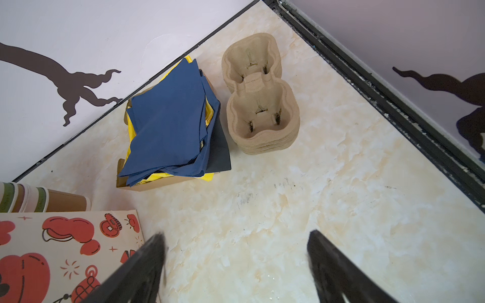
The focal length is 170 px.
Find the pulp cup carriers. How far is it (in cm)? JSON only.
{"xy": [260, 115], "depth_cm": 30.2}
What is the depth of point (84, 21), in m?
0.39
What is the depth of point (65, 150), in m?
0.54
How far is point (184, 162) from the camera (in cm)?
30.3
